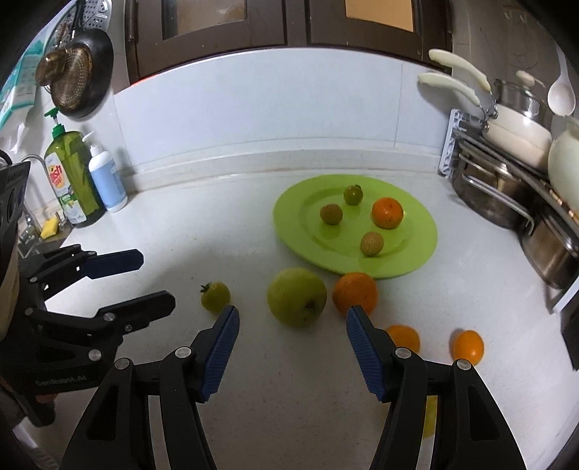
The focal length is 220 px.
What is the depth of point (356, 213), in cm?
30.4
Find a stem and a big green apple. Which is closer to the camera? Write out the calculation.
Stem: at (206, 288), depth ≈ 19.4 cm
Big green apple: at (297, 297), depth ≈ 16.6 cm
Depths: 16.6 < 19.4
Closer: big green apple
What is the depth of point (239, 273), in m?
0.239
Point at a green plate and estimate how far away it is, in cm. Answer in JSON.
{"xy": [289, 224], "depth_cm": 27.2}
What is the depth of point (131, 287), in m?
0.225
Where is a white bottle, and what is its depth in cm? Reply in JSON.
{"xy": [107, 180], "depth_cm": 31.9}
